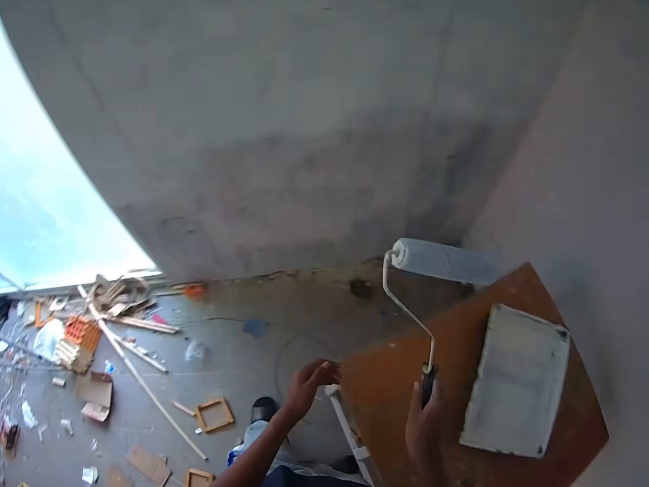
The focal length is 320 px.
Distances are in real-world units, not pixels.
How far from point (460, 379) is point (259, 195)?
0.916 metres

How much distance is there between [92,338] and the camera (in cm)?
134.8

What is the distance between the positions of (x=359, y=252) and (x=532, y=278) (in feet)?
3.211

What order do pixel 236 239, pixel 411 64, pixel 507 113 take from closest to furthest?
pixel 411 64 < pixel 507 113 < pixel 236 239

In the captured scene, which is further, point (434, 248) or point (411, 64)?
point (411, 64)

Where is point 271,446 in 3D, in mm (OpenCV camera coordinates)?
(-84, 343, 451)

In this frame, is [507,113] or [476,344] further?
[507,113]

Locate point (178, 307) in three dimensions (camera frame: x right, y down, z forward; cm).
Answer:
(-77.1, 34.1, 153.1)

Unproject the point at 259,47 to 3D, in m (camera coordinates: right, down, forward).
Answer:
(-0.168, -0.544, 0.740)

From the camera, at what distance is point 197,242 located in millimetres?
1336

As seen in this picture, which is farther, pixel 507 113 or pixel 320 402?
pixel 320 402

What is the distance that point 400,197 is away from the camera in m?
1.371

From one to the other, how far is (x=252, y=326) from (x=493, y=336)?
1.193 metres

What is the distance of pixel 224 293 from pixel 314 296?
1.588 ft

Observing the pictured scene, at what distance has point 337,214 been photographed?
1372 millimetres

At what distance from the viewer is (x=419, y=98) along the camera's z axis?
91.8 centimetres

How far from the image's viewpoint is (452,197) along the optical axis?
1.383m

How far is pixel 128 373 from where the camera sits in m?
1.330

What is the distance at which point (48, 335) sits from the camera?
1.311 m

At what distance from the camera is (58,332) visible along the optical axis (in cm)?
130.5

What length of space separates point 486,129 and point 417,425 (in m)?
1.048

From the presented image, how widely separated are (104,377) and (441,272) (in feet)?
5.691

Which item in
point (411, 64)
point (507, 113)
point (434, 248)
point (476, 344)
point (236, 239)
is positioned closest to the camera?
point (434, 248)
